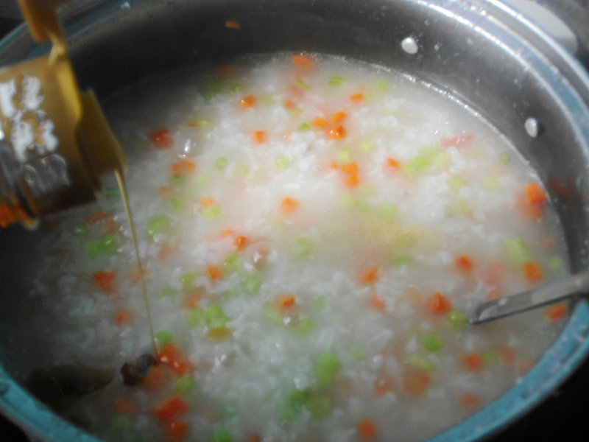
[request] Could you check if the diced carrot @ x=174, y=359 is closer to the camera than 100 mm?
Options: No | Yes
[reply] No
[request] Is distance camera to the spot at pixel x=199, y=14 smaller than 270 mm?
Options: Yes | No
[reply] No
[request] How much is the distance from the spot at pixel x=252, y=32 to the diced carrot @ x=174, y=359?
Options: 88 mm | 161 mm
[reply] 161 mm
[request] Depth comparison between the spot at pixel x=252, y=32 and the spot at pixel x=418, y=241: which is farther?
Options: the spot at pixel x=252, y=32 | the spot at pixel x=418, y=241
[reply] the spot at pixel x=252, y=32
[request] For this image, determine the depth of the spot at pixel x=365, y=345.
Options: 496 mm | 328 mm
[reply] 328 mm
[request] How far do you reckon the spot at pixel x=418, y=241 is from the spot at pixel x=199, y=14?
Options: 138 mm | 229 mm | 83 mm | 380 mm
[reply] 138 mm
